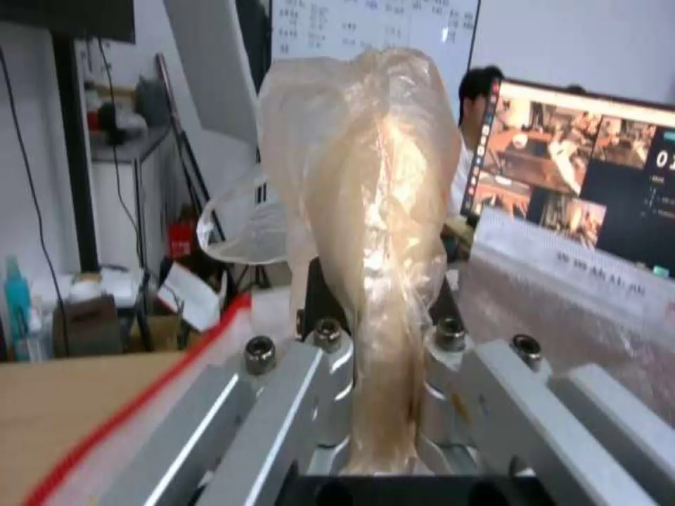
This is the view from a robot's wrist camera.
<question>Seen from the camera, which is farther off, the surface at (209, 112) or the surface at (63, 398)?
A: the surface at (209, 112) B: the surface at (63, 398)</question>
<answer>A</answer>
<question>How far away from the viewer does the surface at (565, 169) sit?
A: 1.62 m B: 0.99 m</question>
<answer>B</answer>
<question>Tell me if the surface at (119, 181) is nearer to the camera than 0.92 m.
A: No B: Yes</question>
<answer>A</answer>
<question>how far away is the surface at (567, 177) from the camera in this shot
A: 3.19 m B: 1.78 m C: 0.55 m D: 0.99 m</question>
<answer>D</answer>
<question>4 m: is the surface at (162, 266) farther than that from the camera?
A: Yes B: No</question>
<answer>B</answer>
